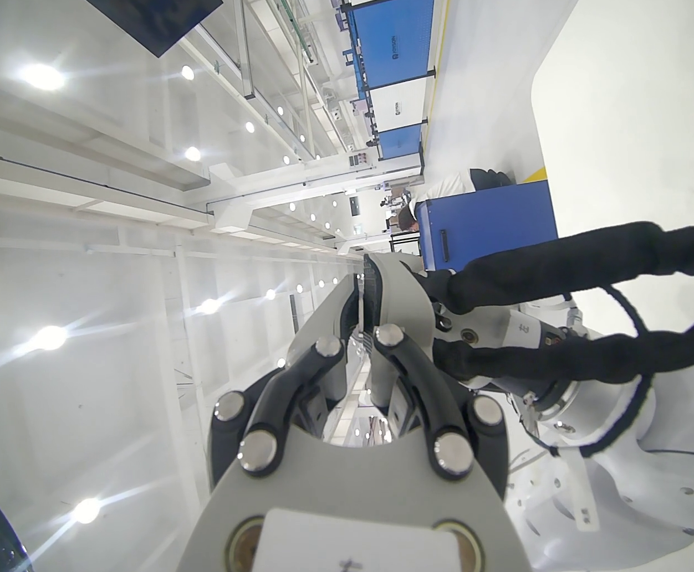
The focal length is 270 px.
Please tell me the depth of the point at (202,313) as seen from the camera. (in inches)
Its depth is about 206.5 in.
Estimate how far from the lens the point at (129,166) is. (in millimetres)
I'd say 4567 mm.
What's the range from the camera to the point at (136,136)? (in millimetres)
It's 4185 mm away.
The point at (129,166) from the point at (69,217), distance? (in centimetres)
Straight line: 136.6 cm.
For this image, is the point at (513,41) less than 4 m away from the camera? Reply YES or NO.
YES
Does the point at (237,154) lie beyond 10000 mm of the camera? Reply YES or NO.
NO
